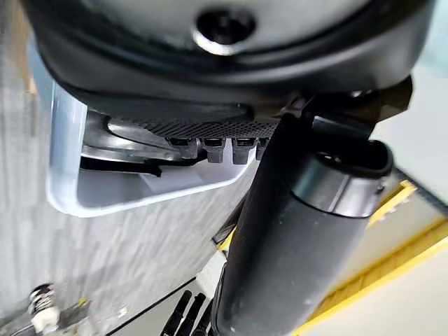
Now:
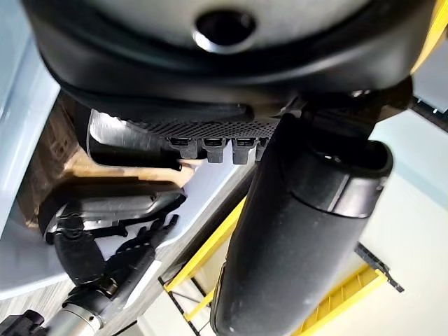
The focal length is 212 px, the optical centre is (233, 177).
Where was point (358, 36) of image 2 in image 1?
on the gripper
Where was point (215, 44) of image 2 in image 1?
moved
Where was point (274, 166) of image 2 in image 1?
on the gripper
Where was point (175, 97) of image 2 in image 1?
on the gripper
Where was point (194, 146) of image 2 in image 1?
on the gripper
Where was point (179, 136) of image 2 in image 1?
on the gripper
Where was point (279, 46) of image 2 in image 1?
on the gripper
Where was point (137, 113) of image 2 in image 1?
on the gripper
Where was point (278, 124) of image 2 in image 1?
on the gripper
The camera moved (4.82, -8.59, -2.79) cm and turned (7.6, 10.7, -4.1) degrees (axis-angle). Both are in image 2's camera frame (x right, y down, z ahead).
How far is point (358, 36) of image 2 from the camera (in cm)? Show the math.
Match in image 1: it moves with the camera, so can't triangulate
Depth ≈ 4.3 cm
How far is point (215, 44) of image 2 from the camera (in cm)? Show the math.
Match in image 1: it moved, so can't triangulate
Depth ≈ 4.7 cm
